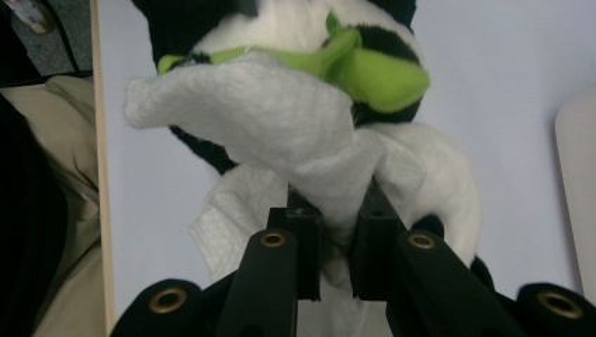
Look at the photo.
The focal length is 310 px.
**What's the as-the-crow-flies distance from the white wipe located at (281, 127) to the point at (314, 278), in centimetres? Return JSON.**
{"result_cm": 3.9}

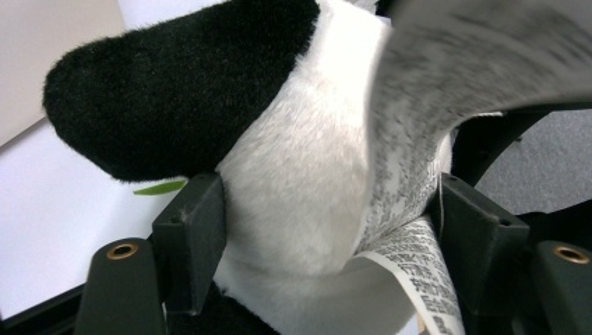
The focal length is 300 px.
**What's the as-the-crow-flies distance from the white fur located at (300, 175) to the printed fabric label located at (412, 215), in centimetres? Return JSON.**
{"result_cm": 3.6}

